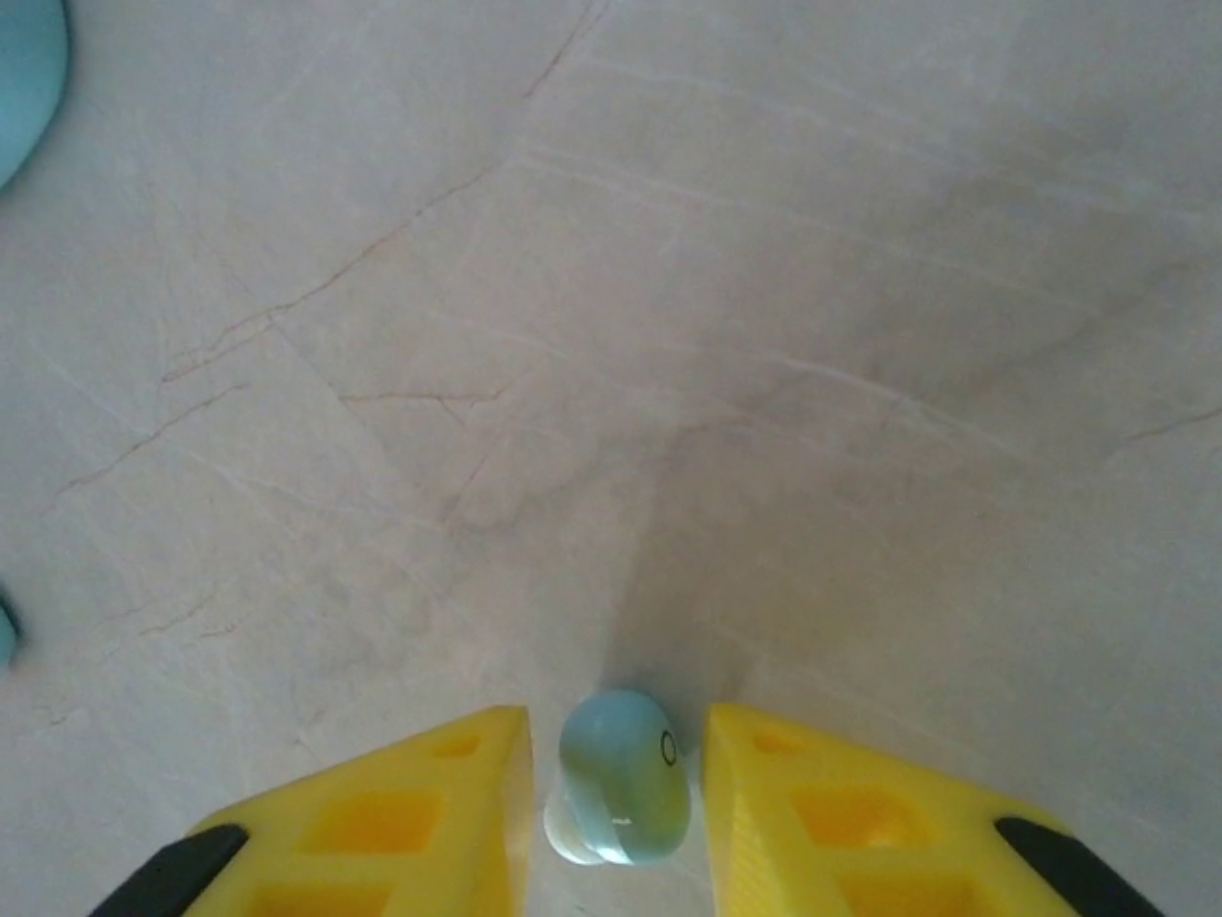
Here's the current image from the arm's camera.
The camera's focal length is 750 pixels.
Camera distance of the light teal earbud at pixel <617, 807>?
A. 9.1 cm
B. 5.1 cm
A.

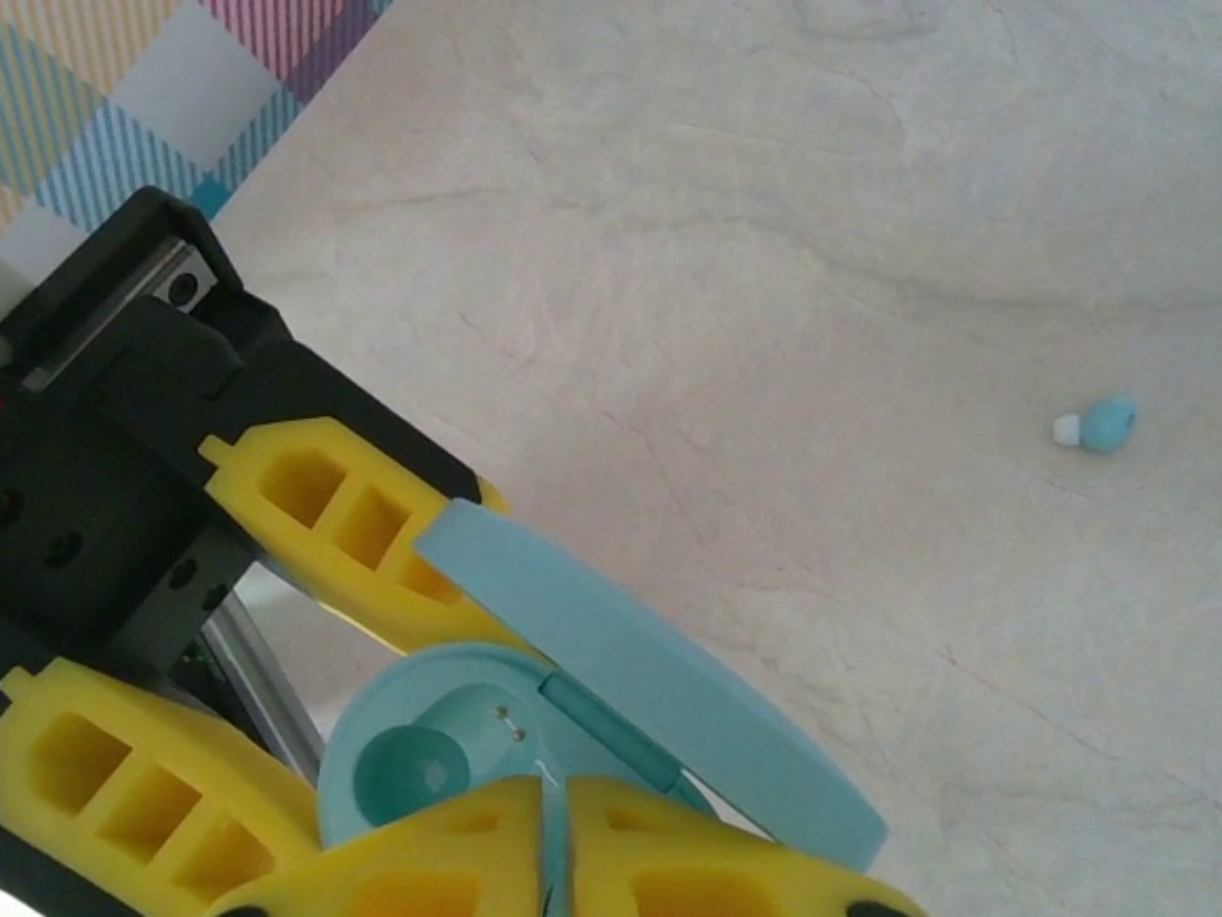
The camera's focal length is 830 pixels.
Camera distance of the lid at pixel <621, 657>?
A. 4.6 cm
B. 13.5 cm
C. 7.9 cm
C.

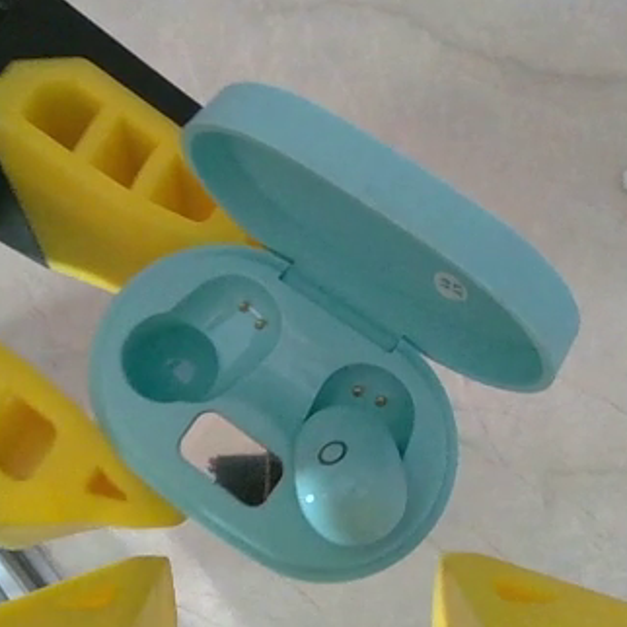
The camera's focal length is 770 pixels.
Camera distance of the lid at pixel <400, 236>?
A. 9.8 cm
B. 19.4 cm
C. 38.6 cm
A.

